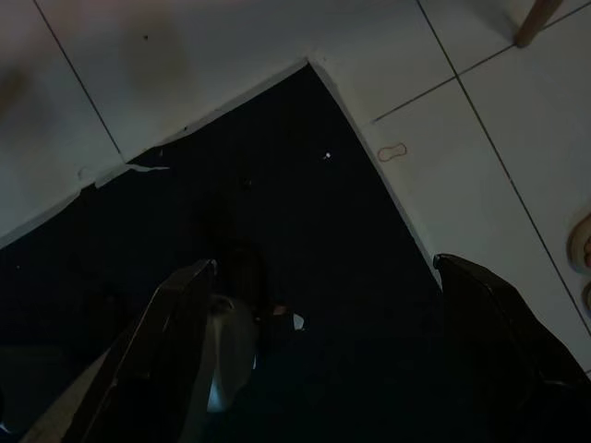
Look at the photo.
depth of the spot at pixel (248, 229) (centimeters):
61.4
sensor-to-spot at pixel (88, 277) distance (centimeters):
62.6
deeper object, the spot at pixel (132, 217) vs the spot at pixel (535, 371):
spot at pixel (132, 217)
the spot at pixel (53, 194) depth value (centimeters):
62.8
